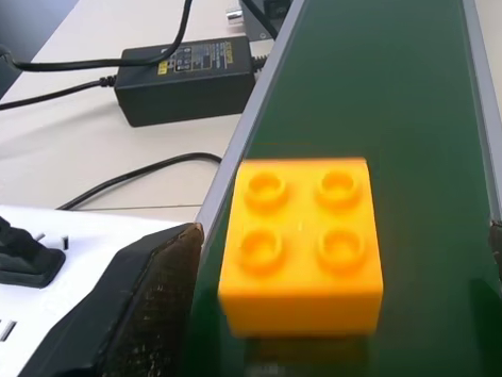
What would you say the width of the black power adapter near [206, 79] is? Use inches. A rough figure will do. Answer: 2 in
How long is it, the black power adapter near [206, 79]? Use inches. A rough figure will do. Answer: 3 in
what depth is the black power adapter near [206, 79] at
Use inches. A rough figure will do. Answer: 10 in
